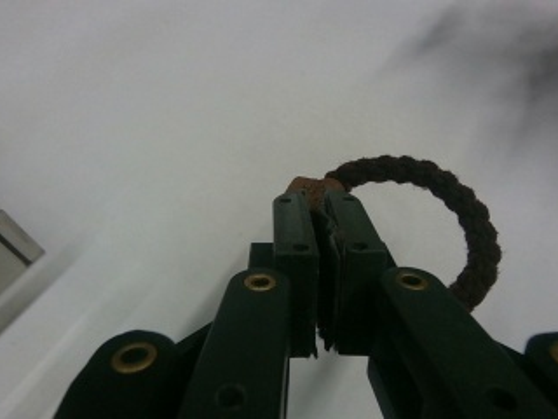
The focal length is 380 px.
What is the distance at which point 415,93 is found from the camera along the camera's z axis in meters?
0.250

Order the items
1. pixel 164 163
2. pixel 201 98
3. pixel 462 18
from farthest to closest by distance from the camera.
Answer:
1. pixel 462 18
2. pixel 201 98
3. pixel 164 163

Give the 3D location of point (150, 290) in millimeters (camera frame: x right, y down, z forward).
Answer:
(-57, 36, 169)

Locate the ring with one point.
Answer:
(466,227)

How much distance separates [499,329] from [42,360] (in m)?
0.190

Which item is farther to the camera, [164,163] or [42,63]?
[42,63]

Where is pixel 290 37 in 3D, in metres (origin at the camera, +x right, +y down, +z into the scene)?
(0.008, -0.130, 0.286)

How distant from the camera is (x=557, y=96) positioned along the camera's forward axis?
0.819 feet

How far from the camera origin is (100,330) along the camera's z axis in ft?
0.519

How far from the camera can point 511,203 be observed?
200mm

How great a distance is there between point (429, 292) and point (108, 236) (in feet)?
0.523

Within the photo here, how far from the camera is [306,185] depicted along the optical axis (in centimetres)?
10.2

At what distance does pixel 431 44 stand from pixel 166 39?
0.199 m

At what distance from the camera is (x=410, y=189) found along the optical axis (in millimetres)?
204

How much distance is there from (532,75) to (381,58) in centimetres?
10.5

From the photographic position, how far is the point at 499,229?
7.51 inches

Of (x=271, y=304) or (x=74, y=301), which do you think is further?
(x=74, y=301)

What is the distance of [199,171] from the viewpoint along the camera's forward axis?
0.209m
